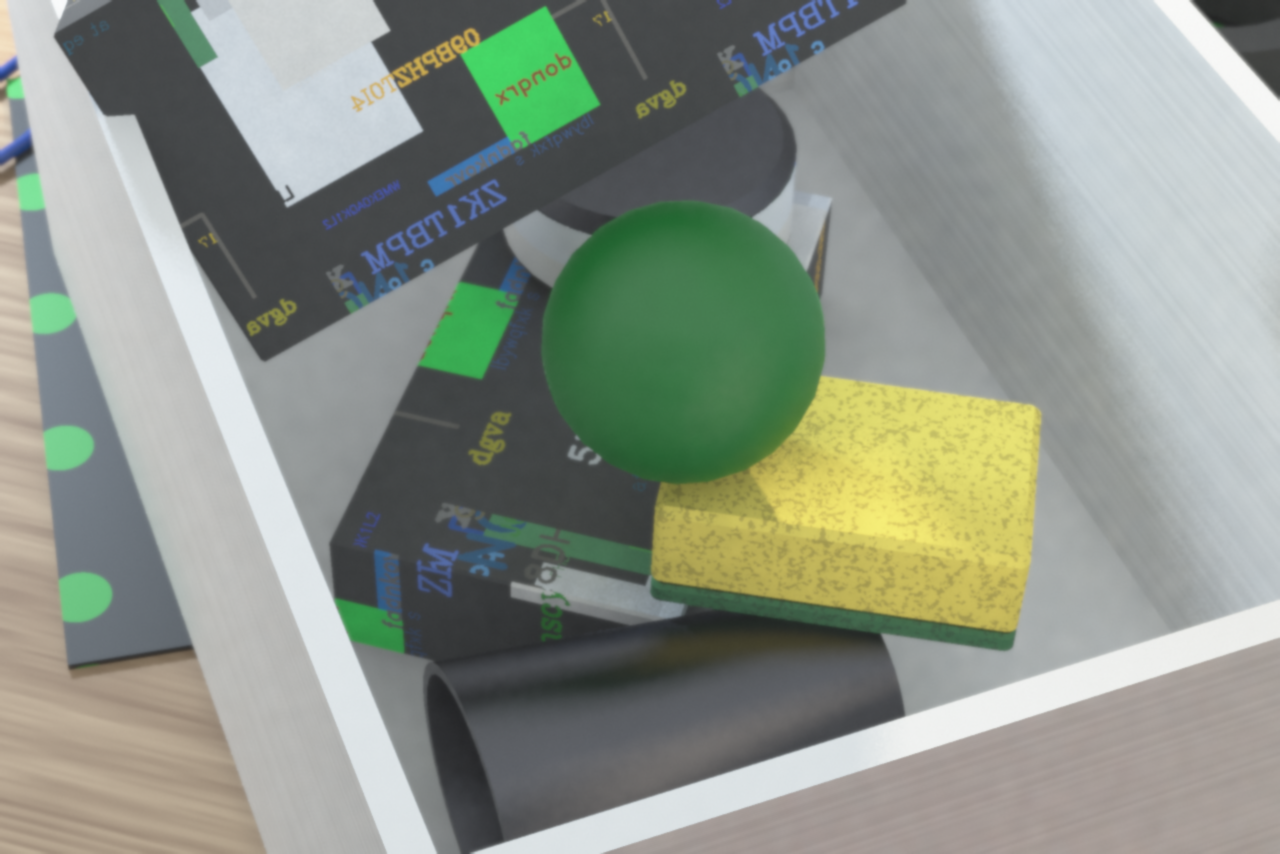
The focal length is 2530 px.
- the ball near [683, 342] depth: 56.2 cm
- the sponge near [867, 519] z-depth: 60.2 cm
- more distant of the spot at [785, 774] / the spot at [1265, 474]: The spot at [1265, 474]
